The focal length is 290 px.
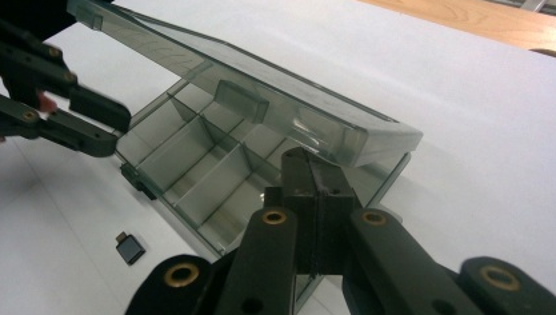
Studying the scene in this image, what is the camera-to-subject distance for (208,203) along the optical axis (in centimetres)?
21.6

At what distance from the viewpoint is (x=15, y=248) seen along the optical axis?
23.9 centimetres

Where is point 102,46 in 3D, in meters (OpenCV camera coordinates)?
(-0.239, -0.151, 0.391)

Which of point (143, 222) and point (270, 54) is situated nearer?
point (143, 222)

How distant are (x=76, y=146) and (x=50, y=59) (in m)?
0.069

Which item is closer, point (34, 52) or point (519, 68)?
point (34, 52)

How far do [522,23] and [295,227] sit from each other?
406mm

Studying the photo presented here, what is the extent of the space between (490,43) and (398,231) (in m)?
0.314

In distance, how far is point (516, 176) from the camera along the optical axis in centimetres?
20.9

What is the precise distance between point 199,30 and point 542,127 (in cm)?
37.5

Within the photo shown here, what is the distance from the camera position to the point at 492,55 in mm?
277

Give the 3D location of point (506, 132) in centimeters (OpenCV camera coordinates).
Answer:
(18.3, -2.0, 23.0)

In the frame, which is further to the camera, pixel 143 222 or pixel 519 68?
pixel 519 68

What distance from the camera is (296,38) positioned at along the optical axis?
1.111 ft

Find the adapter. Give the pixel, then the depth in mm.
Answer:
(131, 250), 215 mm

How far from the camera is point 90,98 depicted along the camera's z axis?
0.193 metres

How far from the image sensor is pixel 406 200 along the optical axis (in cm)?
21.1

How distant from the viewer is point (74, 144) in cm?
18.6
